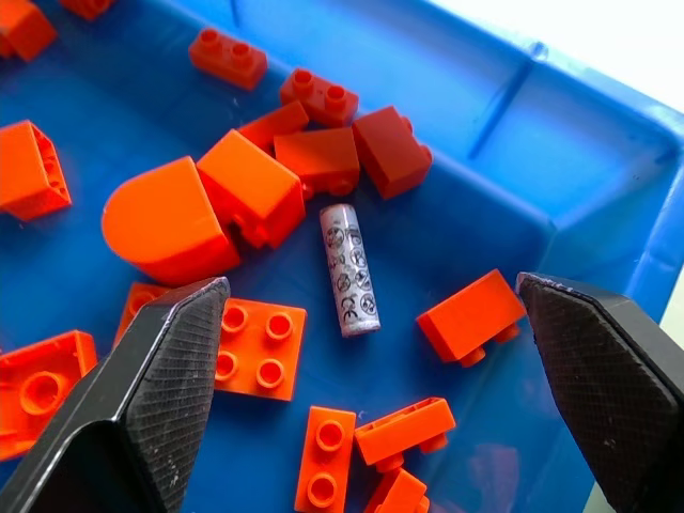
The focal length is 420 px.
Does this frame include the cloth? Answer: No.
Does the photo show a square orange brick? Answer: Yes.
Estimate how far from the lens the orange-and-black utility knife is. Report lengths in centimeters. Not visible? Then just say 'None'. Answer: None
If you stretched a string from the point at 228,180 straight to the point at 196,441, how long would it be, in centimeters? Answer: Roughly 8.9cm.
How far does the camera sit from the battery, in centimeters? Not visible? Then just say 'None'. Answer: Roughly 15.0cm.
